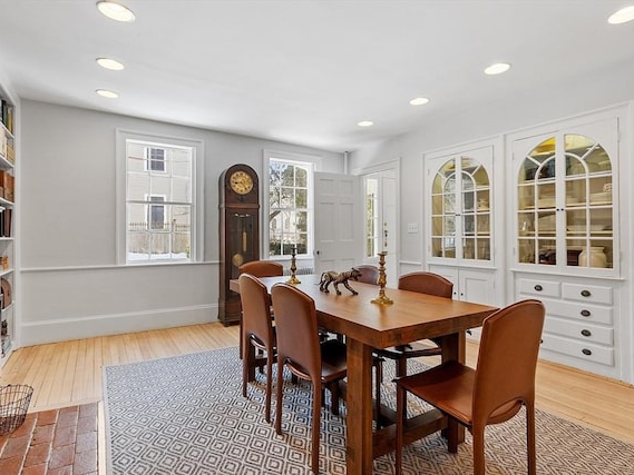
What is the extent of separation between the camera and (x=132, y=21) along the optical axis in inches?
93.4

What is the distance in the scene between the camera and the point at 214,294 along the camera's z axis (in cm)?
491

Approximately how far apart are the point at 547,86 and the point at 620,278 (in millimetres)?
1790

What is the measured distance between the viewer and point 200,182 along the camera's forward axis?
190 inches

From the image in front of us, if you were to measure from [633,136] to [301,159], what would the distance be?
3.93m

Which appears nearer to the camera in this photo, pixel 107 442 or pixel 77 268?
pixel 107 442

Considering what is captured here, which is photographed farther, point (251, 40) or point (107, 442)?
point (251, 40)

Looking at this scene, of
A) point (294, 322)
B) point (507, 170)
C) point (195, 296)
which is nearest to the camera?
point (294, 322)

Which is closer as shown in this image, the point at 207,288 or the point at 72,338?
the point at 72,338

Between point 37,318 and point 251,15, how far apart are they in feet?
12.4

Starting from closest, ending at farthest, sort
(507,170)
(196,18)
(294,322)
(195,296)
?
(294,322) → (196,18) → (507,170) → (195,296)

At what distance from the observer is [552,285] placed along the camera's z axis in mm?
3339

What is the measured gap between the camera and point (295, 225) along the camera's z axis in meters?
5.65

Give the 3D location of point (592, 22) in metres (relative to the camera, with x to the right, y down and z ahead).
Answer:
(1.75, -1.37, 2.30)

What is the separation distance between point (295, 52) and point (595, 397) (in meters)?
3.35

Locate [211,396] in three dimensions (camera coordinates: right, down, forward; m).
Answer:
(-0.76, 1.15, 2.70)

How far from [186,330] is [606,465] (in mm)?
4039

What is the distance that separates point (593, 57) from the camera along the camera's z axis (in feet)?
9.07

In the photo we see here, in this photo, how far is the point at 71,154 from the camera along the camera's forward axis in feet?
13.5

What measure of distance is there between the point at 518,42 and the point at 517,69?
0.49 m

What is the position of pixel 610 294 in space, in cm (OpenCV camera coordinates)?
(239, 46, 295)

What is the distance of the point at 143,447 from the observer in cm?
206

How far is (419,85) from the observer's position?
3.33 metres
